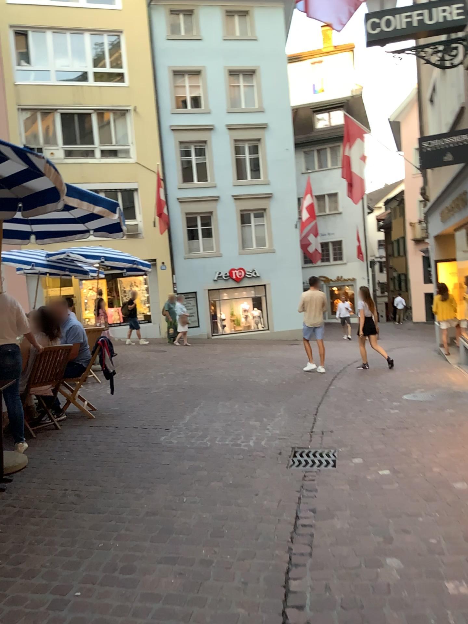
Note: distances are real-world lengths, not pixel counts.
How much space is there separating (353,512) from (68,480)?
2022 mm

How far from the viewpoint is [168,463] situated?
4078mm

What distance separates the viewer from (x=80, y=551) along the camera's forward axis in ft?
8.98

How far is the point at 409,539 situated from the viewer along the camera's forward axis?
269 cm

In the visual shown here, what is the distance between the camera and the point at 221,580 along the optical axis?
2.45 metres

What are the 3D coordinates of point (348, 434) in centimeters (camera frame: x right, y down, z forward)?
(104, 116, 469)

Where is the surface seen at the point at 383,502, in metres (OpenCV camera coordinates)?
(0.91, 1.20, 3.17)

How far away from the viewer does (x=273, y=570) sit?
2.51 metres

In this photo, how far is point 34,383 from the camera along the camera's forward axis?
490cm

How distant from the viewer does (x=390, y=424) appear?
4828 millimetres

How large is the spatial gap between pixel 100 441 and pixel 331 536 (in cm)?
261

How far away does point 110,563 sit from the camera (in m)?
2.61

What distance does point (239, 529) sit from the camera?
116 inches

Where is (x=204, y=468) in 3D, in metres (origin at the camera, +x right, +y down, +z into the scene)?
(-0.21, 1.24, 3.96)

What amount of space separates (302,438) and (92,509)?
207 centimetres
